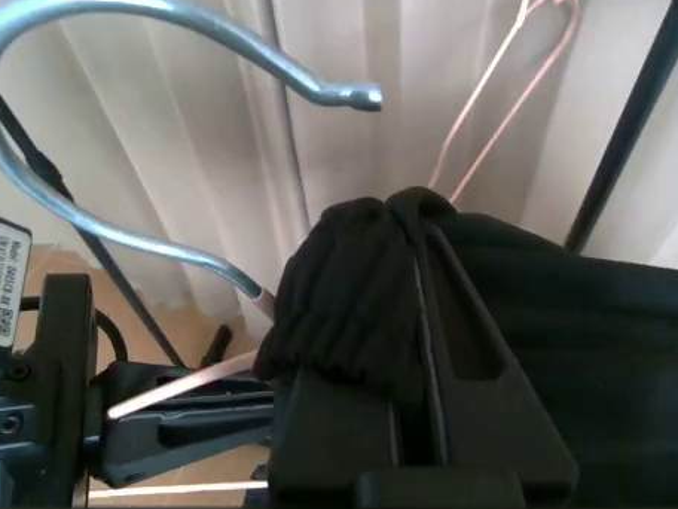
Measure how much further back the point at (241, 191) is relative to the point at (593, 37). Measure in cm.
45.5 cm
Say the depth of the point at (555, 52). Measure in cm.
59.1 cm
Depth of the point at (550, 87) from the viewer (cm)?
63.0 cm
depth check: the point at (674, 40) beyond the point at (263, 107)? (yes/no)
no
